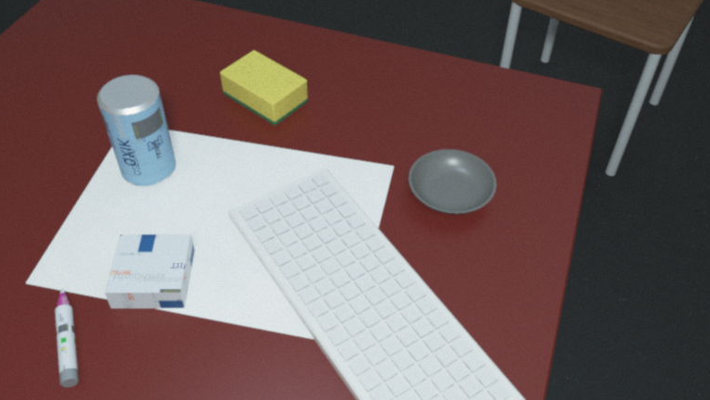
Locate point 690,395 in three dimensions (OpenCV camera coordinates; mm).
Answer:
(760, 443, 1660)

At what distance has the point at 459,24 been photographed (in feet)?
8.557

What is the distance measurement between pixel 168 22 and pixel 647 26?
4.132ft

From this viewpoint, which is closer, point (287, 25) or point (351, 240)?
point (351, 240)

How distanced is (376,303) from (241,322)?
14.0cm

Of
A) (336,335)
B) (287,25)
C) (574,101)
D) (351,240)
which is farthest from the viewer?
(287,25)

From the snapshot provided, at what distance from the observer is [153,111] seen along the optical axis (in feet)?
2.649

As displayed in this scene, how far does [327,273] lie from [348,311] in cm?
5.2

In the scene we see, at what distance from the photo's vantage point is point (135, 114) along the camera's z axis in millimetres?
791

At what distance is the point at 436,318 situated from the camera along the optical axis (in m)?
0.739

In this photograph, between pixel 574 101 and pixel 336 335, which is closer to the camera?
pixel 336 335

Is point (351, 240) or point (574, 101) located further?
point (574, 101)

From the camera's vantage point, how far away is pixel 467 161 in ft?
2.923

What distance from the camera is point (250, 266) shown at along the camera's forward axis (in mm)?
802

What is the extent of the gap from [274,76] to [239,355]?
1.276 feet

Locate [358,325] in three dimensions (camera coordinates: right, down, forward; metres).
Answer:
(0.003, 0.125, 0.733)

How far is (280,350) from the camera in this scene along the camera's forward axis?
73.3 cm

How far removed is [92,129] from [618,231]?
1.484 m

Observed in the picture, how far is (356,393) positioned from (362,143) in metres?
0.350

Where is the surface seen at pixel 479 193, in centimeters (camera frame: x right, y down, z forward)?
(14.7, -0.7, 86.7)

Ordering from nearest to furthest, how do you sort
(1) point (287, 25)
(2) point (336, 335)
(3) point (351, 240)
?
(2) point (336, 335), (3) point (351, 240), (1) point (287, 25)

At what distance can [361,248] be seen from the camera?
797 millimetres

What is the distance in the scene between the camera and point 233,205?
0.860 metres
